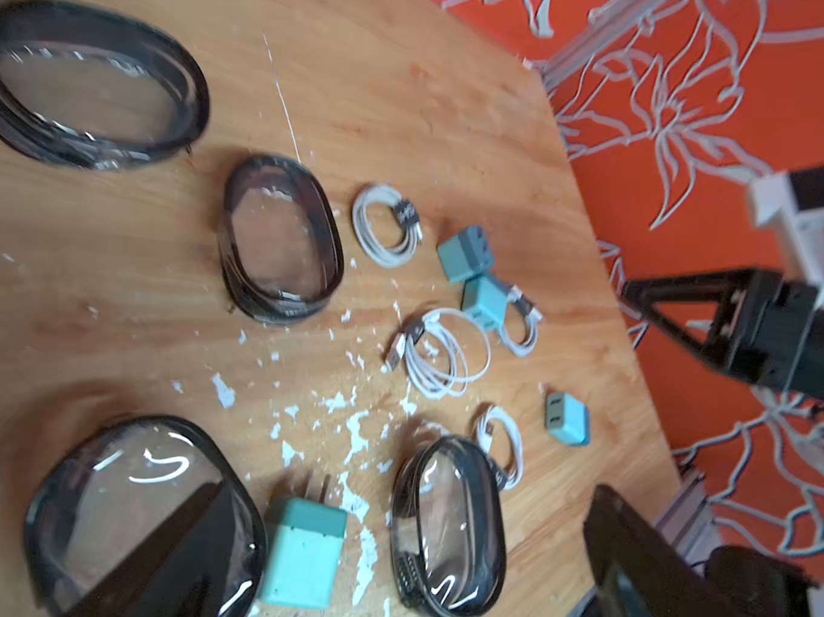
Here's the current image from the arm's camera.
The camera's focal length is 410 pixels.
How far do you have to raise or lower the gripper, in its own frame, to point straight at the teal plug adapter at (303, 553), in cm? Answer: In the gripper frame, the vertical correction needed to align with the teal plug adapter at (303, 553) is 13.3 cm down.
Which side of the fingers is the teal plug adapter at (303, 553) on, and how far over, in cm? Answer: 5.9 cm left to line up with the teal plug adapter at (303, 553).
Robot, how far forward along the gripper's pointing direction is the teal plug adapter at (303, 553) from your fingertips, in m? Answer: The teal plug adapter at (303, 553): 0.069 m.
